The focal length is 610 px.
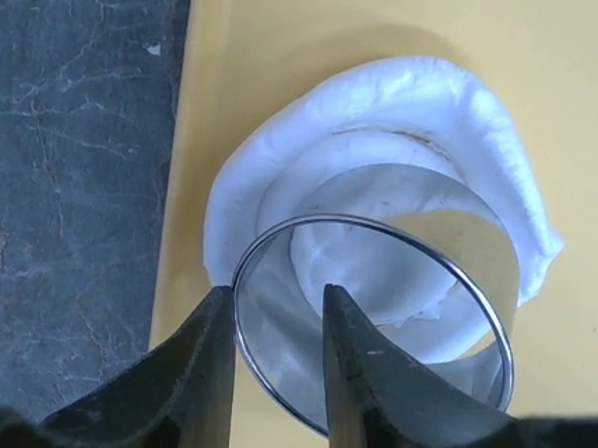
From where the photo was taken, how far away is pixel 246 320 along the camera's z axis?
6.68 inches

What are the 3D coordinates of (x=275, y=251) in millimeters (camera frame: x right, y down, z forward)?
(-7, 8, 177)

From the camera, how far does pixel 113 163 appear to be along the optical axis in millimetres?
180

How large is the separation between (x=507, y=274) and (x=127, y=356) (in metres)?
0.13

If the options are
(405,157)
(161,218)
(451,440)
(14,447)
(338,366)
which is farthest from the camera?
(161,218)

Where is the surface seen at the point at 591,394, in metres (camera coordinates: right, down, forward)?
(0.108, 0.063, 0.223)

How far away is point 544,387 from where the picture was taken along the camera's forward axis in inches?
8.67

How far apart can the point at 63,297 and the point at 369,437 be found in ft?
0.51

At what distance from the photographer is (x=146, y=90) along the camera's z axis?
0.562ft

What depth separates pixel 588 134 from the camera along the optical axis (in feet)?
0.60

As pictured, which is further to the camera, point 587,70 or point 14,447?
point 587,70

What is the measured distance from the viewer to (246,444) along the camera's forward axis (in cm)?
22.4

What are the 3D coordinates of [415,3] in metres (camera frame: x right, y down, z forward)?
(0.032, -0.060, 0.165)

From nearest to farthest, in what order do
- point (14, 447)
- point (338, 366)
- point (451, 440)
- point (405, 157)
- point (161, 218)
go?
point (14, 447), point (451, 440), point (338, 366), point (405, 157), point (161, 218)

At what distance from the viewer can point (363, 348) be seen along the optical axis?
0.10 metres

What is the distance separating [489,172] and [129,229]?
11.0cm

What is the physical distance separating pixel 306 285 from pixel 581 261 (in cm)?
9.3

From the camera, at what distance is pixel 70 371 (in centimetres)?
21.1

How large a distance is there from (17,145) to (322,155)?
0.09 meters

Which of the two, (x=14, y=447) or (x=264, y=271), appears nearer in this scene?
(x=14, y=447)

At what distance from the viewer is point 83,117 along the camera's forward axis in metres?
0.17

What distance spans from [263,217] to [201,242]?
0.03 metres

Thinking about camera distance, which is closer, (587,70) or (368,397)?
(368,397)
